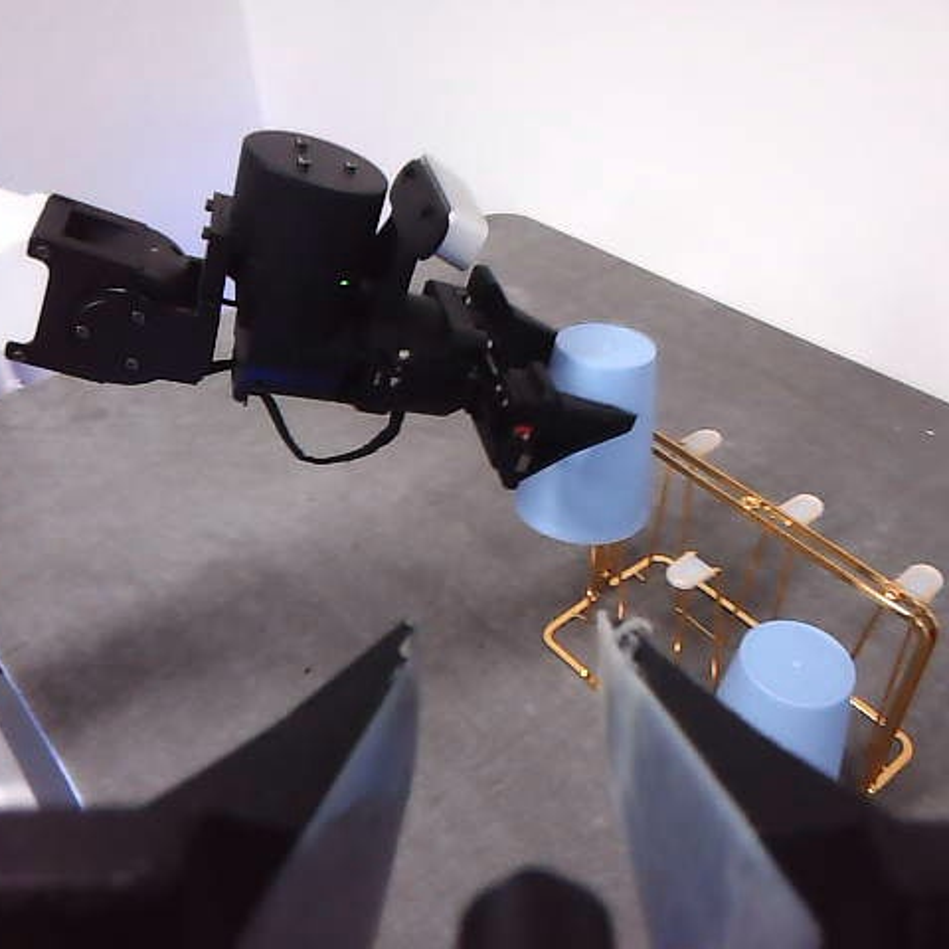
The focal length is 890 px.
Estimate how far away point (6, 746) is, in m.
0.573
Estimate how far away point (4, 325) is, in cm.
35.8
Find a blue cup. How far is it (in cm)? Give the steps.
Pixel: (787, 683)
Edges: (738, 649), (849, 718)
Span in pixels = sqrt((849 - 738)^2 + (718 - 649)^2) = 131 px
True span: about 6.1 cm
Distance from the camera = focal length * true span / span in pixels = 890 * 6.1 / 131 = 41.4 cm
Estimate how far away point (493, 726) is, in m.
0.584
